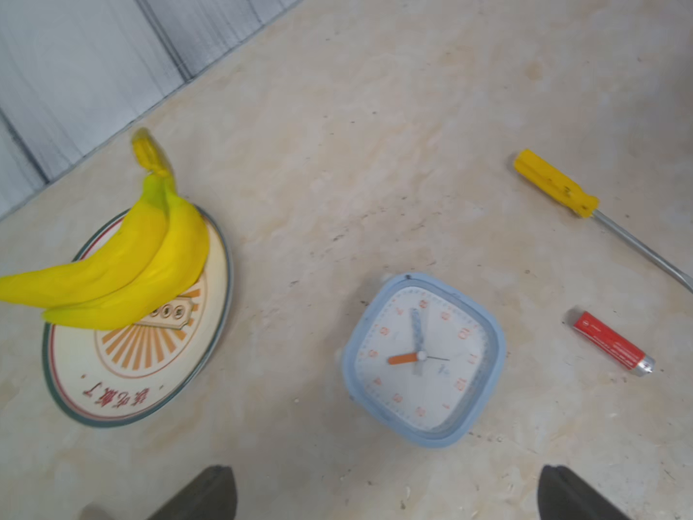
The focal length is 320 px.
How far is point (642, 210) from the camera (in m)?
0.23
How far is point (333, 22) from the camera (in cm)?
36.5
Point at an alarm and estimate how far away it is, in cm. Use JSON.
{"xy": [424, 361], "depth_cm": 20.9}
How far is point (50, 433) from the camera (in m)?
0.29
